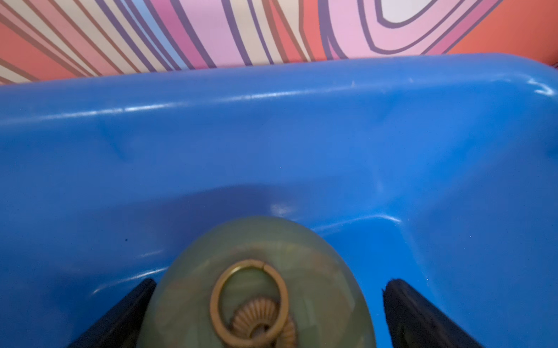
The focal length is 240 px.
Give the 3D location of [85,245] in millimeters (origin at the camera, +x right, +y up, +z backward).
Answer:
(-98, -34, -120)

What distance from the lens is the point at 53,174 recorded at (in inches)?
3.05

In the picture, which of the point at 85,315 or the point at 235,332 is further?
the point at 85,315

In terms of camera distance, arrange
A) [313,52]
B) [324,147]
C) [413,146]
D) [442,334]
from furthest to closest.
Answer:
[313,52], [413,146], [324,147], [442,334]

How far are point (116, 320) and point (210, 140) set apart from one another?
0.198 ft

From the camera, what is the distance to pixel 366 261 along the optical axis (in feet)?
0.614

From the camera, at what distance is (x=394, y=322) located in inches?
3.71

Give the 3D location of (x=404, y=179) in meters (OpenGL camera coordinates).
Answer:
(0.087, -0.003, -0.169)

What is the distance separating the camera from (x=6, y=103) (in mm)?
63

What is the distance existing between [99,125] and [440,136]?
16.1cm

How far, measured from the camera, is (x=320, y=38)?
17.8 centimetres

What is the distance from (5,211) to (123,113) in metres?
0.060

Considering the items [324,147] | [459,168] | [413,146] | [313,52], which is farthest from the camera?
[313,52]

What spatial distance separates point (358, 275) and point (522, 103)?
13.5 cm

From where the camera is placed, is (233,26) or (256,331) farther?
(233,26)

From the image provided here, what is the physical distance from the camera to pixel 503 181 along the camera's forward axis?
0.141 m

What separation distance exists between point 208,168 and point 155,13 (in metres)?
0.104

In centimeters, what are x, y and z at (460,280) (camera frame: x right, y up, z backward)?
(12.4, -6.8, -17.2)

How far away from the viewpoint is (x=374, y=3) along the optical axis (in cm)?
16.6

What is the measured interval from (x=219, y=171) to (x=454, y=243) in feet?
0.550

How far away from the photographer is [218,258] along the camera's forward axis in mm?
84

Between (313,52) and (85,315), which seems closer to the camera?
(85,315)

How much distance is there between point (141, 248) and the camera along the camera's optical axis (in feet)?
0.455
